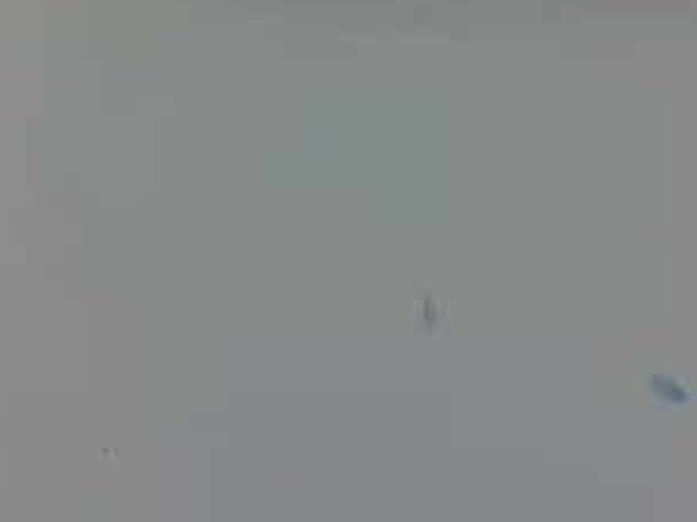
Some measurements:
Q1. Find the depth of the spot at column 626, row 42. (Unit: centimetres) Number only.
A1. 48.1

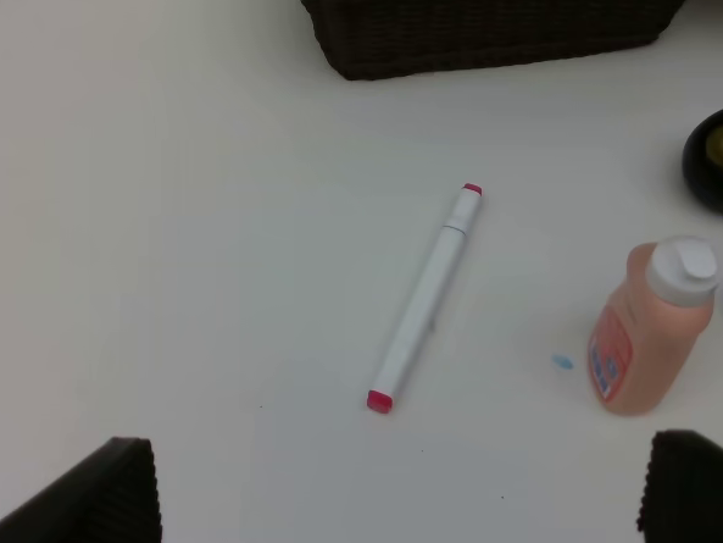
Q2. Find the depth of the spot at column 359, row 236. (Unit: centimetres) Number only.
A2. 42.9

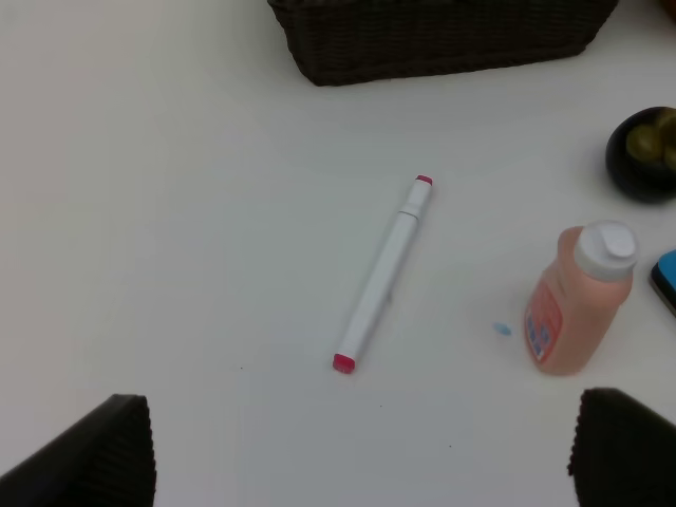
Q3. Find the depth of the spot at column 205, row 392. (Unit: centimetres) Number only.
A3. 36.1

